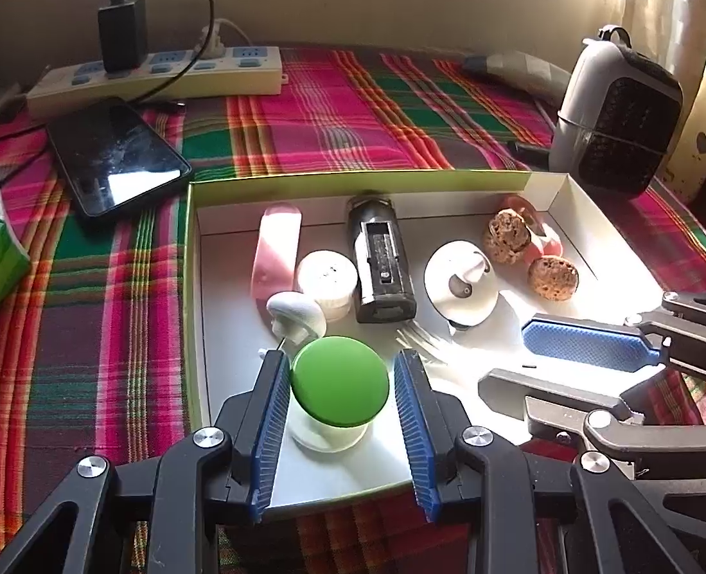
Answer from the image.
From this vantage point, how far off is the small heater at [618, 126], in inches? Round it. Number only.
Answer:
9
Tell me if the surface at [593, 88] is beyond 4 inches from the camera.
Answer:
Yes.
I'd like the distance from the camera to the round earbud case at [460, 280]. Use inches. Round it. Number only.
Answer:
7
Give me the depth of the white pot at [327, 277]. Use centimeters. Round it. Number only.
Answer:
17
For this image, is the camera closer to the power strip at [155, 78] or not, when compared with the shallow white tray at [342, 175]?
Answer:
No.
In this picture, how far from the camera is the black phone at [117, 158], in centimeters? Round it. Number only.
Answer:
22
